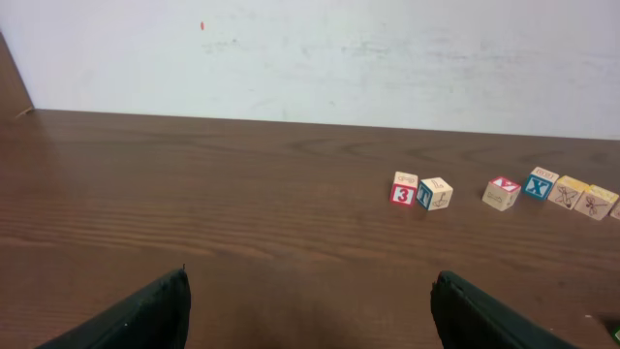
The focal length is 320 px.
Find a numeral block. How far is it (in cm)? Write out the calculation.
Pixel: (502, 190)
Edge pixels: (494, 207), (508, 180)
Span in pixels = √((508 - 494)² + (207 - 180)²) = 30 px
True span ≈ 4.0 cm
Depth = focal length · true span / span in pixels = 320 · 4.0 / 30 = 42.7 cm
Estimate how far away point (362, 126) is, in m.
0.616
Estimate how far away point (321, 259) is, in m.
0.325
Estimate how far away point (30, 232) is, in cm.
33.9
